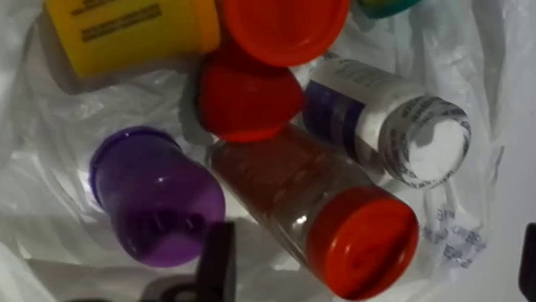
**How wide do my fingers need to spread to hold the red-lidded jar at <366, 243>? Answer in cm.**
roughly 4.3 centimetres

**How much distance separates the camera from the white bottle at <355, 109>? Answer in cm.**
25.0 centimetres, roughly.

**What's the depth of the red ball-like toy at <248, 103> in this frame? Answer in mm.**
Looks like 231 millimetres.

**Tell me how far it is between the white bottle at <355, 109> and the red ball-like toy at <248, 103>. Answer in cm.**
Roughly 5.1 centimetres in a straight line.

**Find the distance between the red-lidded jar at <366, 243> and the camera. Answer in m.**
Close to 0.201 metres.

